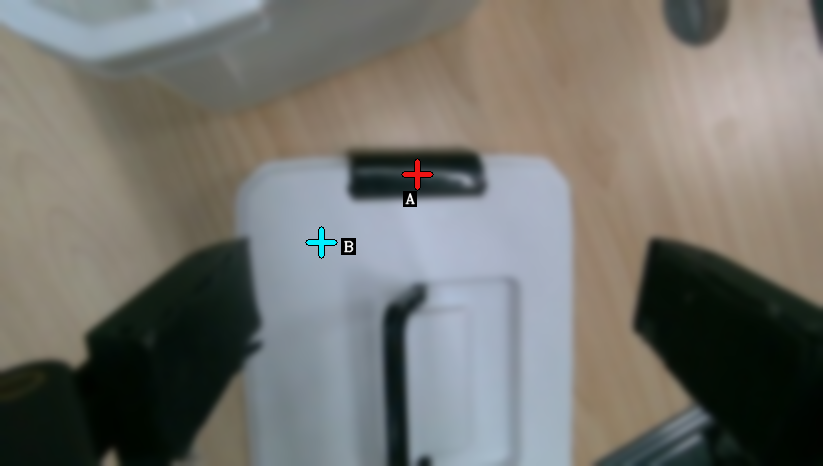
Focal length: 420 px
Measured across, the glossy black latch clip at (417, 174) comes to 0.9 inches.
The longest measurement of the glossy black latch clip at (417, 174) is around 2.7 inches.
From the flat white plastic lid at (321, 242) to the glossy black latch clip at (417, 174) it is 2.4 inches.
